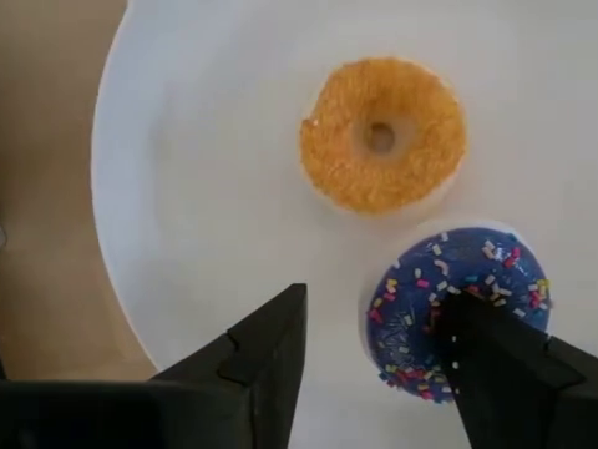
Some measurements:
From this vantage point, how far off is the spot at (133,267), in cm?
13.5

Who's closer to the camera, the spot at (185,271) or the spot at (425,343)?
spot at (425,343)

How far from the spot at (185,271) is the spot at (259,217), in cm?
3.1

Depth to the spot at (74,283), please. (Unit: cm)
16.8

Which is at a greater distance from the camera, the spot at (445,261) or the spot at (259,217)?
spot at (259,217)

